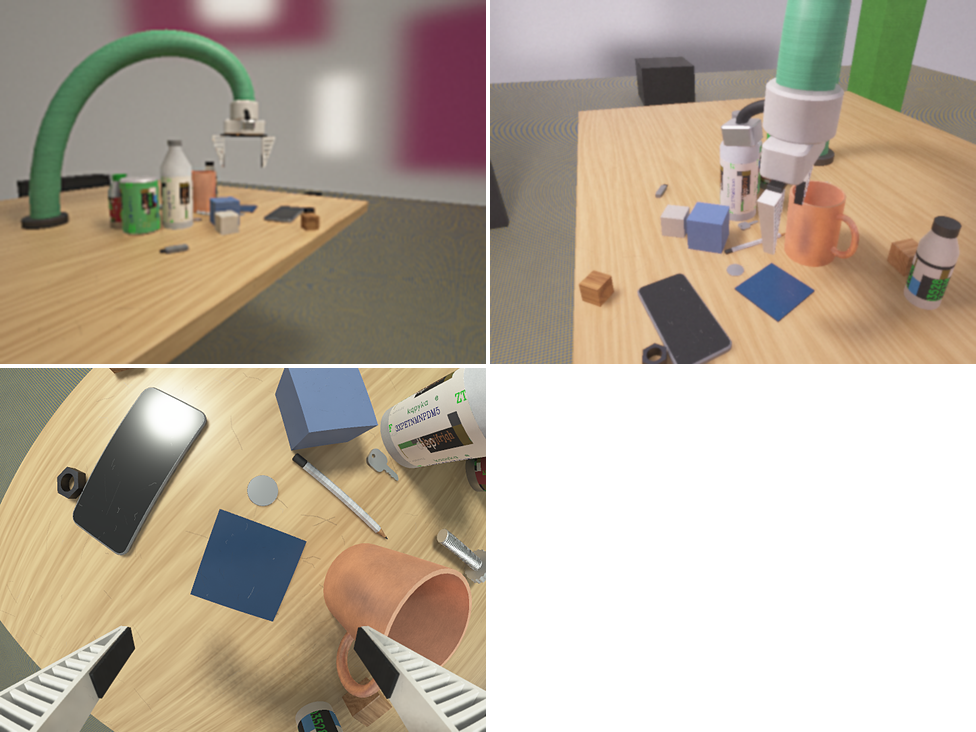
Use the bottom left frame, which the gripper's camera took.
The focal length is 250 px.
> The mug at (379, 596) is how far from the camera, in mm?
132 mm
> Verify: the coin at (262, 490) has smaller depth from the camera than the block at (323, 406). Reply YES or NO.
NO
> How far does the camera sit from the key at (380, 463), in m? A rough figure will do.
0.20 m
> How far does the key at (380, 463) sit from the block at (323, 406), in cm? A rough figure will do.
9 cm
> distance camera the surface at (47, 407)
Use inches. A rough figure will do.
31 in
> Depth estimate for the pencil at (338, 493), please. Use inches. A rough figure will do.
8 in
